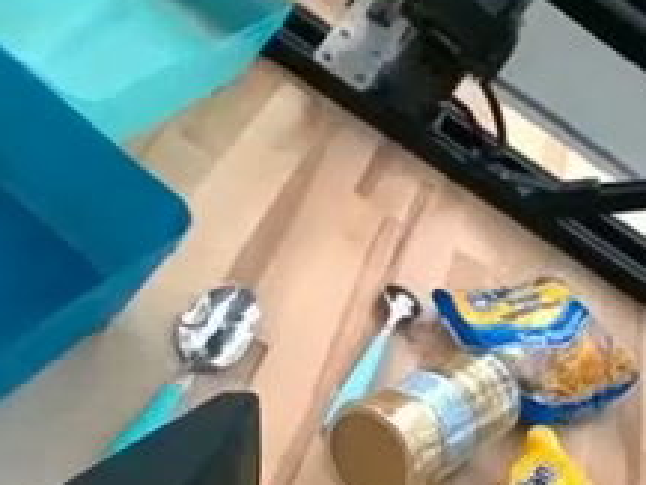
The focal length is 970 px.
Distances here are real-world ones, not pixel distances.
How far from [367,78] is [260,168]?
15.4 cm

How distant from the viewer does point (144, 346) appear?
1.694ft

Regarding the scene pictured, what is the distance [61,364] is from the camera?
1.592 ft

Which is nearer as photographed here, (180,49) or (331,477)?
(331,477)

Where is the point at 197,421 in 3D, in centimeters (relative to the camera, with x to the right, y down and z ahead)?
(-1.2, 1.8, 9.8)

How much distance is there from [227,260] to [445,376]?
15.4 centimetres

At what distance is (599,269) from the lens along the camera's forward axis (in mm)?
790

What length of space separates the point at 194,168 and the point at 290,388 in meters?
0.173

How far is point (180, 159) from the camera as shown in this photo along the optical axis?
63.7 centimetres

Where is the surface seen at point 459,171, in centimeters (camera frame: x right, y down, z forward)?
(11.3, -5.8, 78.1)

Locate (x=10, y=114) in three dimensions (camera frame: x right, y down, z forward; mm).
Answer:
(-162, -67, 528)

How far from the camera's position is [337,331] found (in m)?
0.593

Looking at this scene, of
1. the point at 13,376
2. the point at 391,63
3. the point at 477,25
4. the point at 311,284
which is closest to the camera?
the point at 13,376

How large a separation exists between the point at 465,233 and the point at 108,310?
0.334 metres

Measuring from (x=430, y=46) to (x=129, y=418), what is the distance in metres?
0.400

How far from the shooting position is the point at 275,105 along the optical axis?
0.737 meters

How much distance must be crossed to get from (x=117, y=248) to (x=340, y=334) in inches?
5.76

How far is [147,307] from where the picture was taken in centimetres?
53.6

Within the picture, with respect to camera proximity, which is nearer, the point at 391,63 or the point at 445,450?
the point at 445,450

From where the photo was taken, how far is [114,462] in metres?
0.087

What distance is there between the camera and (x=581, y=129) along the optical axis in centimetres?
288.9

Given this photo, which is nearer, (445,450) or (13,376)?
(13,376)

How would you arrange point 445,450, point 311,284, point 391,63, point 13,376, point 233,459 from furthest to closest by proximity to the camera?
1. point 391,63
2. point 311,284
3. point 445,450
4. point 13,376
5. point 233,459
